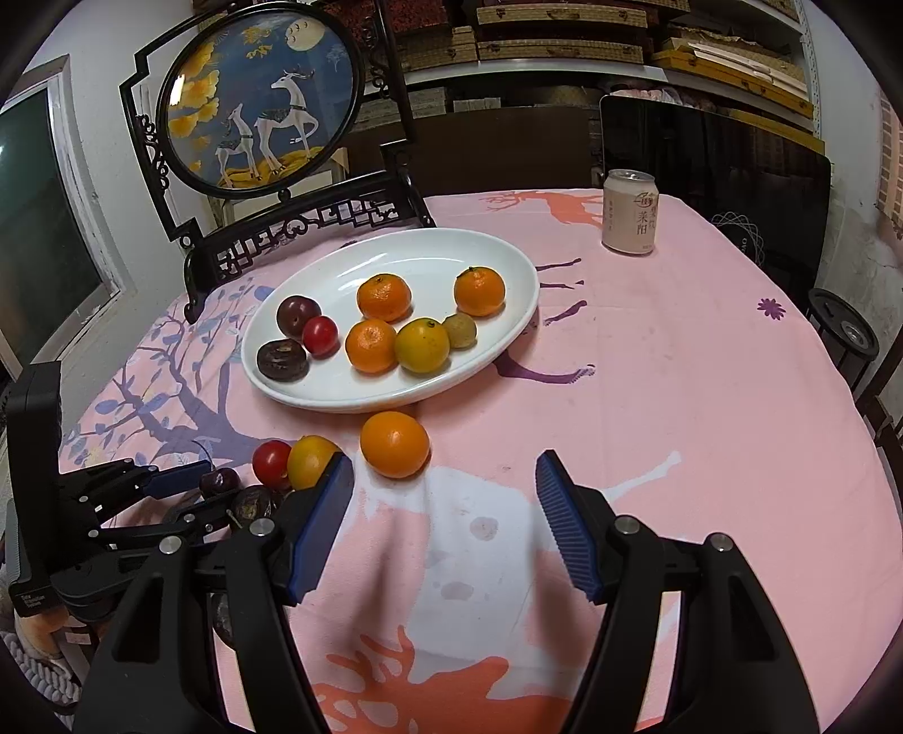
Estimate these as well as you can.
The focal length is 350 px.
**Question:** From the camera's view, to reach the dark brown round fruit at (280, 360), which way must the white plate at (428, 258) travel horizontally?
**Answer:** Left.

**Question:** Depth from the camera, the dark brown round fruit at (280, 360) as reference: is the white plate at (428, 258) closer or farther?
**Answer:** Farther.

**Question:** When the white plate at (428, 258) is moved to the tomato at (271, 457), does it go right or left in the photo?
**Answer:** Left.

**Question:** the spot where the orange at (393, 439) is: what camera-relative move (left/right, up/down, forward/back) gets the white plate at (428, 258) there? I need it in metres.
**Answer:** 0.008m to the left / 0.154m down / 0.181m back.

**Question:** Considering only the image's vertical axis, to reach the white plate at (428, 258), which way does the tomato at (271, 457) need to move?
**Answer:** Up.

**Question:** To be at the tomato at (271, 457), must the white plate at (428, 258) go farther from the camera or closer to it?
**Answer:** Closer.

